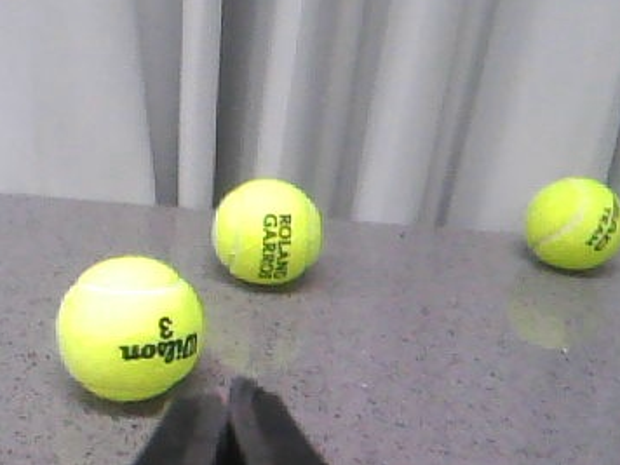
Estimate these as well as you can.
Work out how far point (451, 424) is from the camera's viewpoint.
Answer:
approximately 16 in
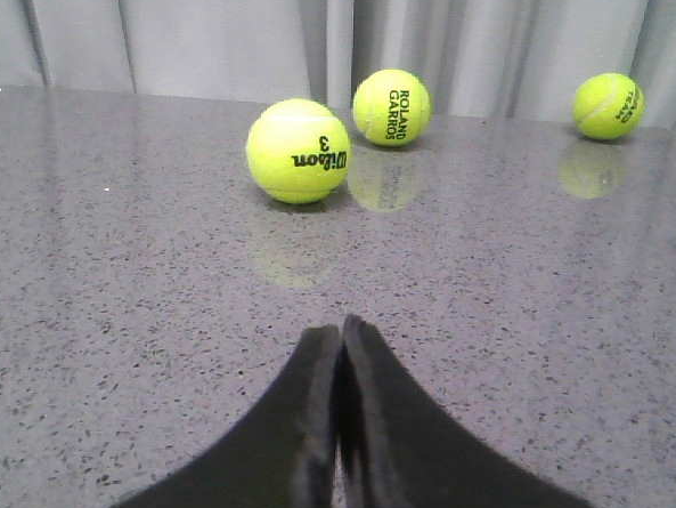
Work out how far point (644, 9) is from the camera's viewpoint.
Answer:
approximately 22 in
